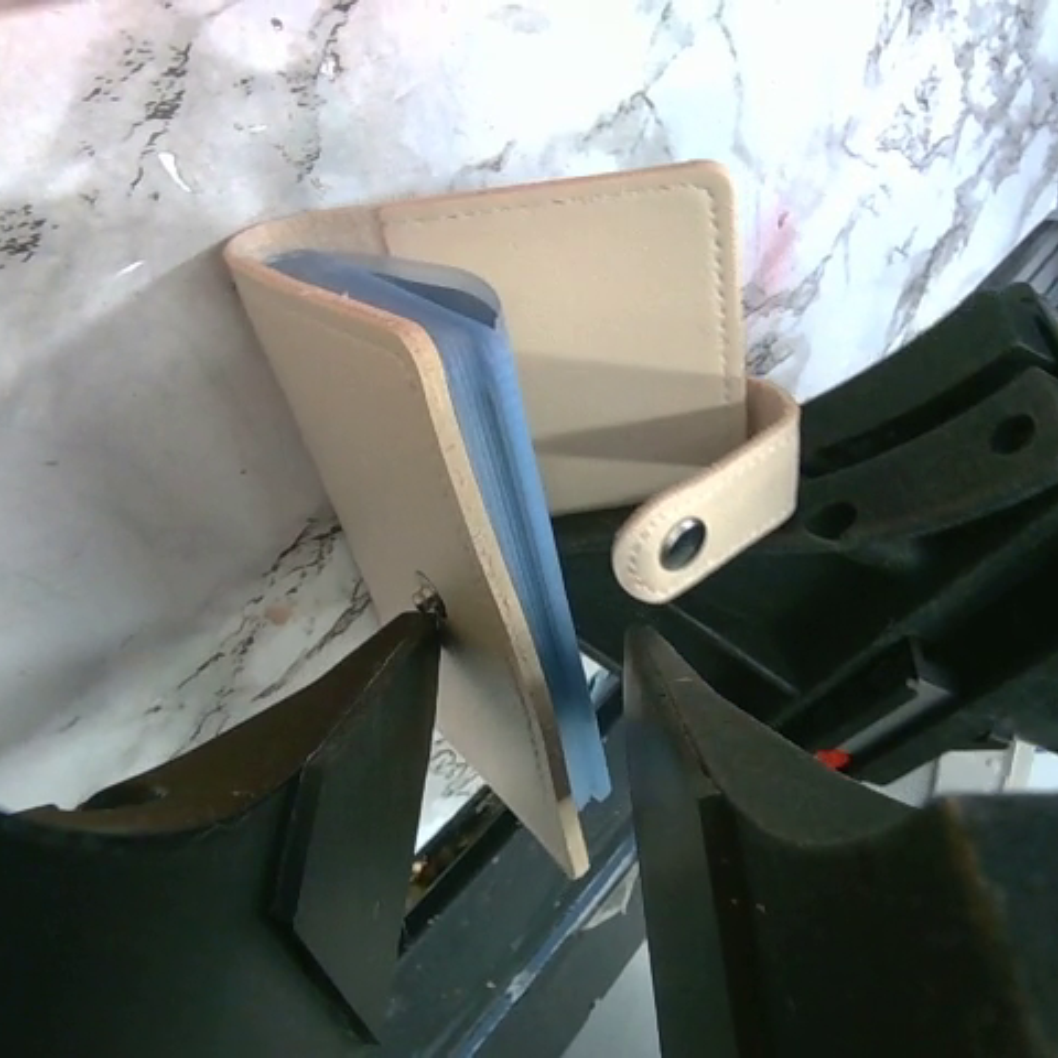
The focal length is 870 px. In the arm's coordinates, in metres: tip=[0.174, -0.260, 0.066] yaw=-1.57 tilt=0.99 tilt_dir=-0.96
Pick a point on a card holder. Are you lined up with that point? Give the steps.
Card holder: at (609, 270)
Going straight down, the gripper lands at: (363, 585)
Offset right in the image ~ 0.023 m
Offset up in the image ~ 0.061 m
Image right, in the arm's axes = (cos(yaw), sin(yaw)) = (cos(-1.57), sin(-1.57)) = (0.001, -1.000)
Image up, in the arm's axes = (-sin(yaw), cos(yaw)) = (1.000, 0.001)
Move = offset right * image right + offset up * image up = 0.023 * (0.001, -1.000) + 0.061 * (1.000, 0.001) = (0.061, -0.023) m
New position = tip + move = (0.174, -0.260) + (0.061, -0.023) = (0.235, -0.283) m
Length of the move = sqrt(0.061**2 + (-0.023)**2) = 0.065 m
Lined up (within 0.02 m)? 0.065 >= 0.02, so no
